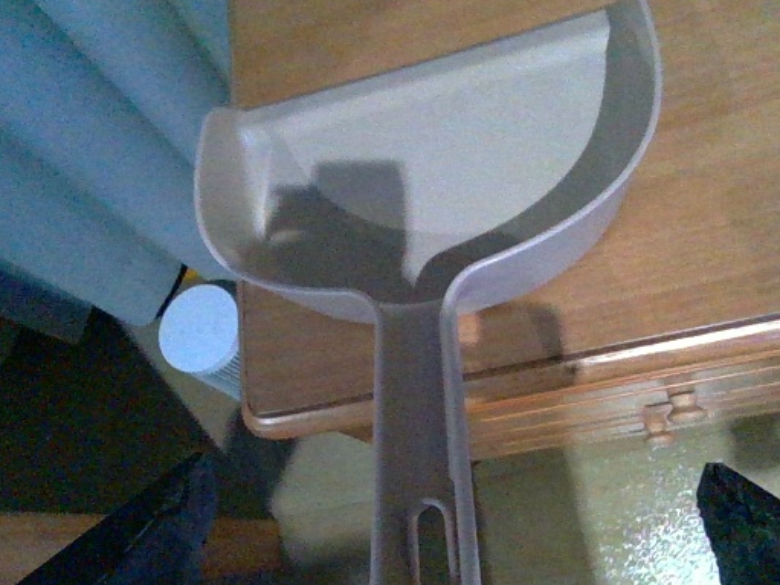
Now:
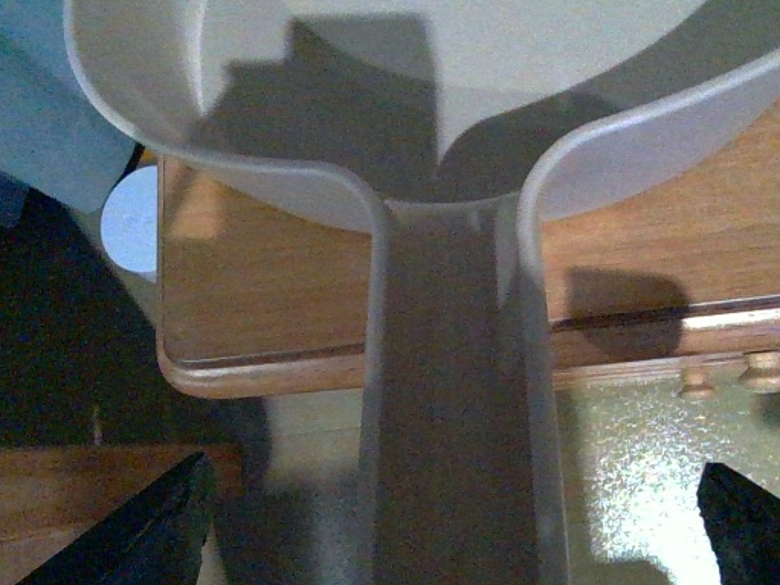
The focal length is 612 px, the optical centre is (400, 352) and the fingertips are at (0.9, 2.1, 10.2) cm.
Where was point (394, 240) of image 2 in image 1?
[381, 330]
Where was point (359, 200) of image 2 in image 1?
[366, 305]
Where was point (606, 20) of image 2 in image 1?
[513, 183]
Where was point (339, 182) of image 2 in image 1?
[351, 301]
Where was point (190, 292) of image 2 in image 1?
[263, 369]
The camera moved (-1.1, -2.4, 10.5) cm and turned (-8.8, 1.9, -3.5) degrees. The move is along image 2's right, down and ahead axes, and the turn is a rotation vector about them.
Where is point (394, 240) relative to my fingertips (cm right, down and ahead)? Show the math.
In image 1: (381, 330)
Lens distortion: small, but there's too little parallax to triangulate reliably
Depth ~ 11.9 cm
Right of the camera = (x - centre x) * depth / focal length = (394 - 400) * 11.9 / 612 = -0.1 cm
Down from the camera = (y - centre y) * depth / focal length = (240 - 352) * 11.9 / 612 = -2.2 cm
Offset = (right, down, depth) - fingertips = (-0.1, -2.2, 11.9) - (0.9, 2.1, 10.2) = (-1.0, -4.3, 1.7) cm
Would the fingertips close on that exact spot? no
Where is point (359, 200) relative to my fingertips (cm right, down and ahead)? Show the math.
In image 1: (366, 305)
Lens distortion: small
Corrected for the turn = (366, 305) rotated by (8.8, -1.9, 3.5) degrees = (350, 206)
Parallax in x = 350 - 359 = -9 px, too small to triangulate
Depth ~ 13.2 cm
Right of the camera = (x - centre x) * depth / focal length = (359 - 400) * 13.2 / 612 = -0.9 cm
Down from the camera = (y - centre y) * depth / focal length = (200 - 352) * 13.2 / 612 = -3.3 cm
Offset = (right, down, depth) - fingertips = (-0.9, -3.3, 13.2) - (0.9, 2.1, 10.2) = (-1.8, -5.4, 3.0) cm
Would the fingertips close on that exact spot? no
